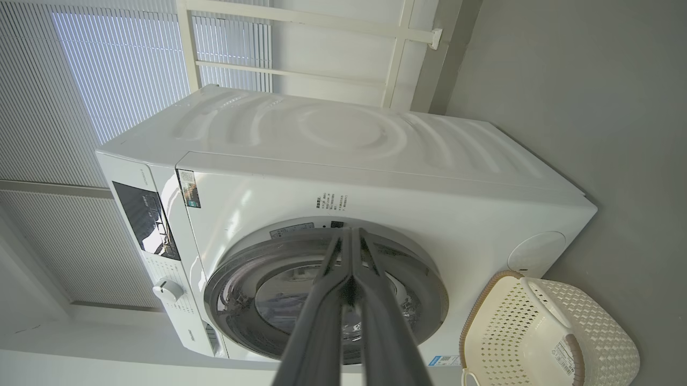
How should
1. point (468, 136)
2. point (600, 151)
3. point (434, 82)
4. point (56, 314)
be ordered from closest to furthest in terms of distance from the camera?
1. point (600, 151)
2. point (468, 136)
3. point (434, 82)
4. point (56, 314)

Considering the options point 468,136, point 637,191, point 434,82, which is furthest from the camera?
point 434,82

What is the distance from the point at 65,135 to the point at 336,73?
51.05 inches

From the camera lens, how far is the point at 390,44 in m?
1.027

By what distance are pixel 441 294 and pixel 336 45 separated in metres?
0.965

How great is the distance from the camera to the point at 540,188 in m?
0.442

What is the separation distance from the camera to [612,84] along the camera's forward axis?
1.370 feet

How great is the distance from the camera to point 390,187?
0.393m

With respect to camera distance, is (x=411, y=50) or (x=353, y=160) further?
(x=411, y=50)

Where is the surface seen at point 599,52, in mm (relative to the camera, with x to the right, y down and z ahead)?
(450, -244, 439)

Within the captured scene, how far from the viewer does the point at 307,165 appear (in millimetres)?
417

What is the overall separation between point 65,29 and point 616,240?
1.749 meters

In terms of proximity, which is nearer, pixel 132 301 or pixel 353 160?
pixel 353 160

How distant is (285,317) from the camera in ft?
1.895

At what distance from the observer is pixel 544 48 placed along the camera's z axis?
0.566m

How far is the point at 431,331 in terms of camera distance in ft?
1.784

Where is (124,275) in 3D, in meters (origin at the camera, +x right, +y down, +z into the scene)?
(-1.403, 0.540, 1.641)

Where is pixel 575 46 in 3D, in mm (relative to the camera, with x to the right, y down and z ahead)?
(451, -281, 491)

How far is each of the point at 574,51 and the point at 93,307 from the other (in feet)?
9.024

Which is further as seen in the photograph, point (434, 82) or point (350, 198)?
point (434, 82)

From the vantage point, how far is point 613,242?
406mm

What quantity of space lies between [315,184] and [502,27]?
0.738 m

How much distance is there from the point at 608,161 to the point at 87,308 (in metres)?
2.730
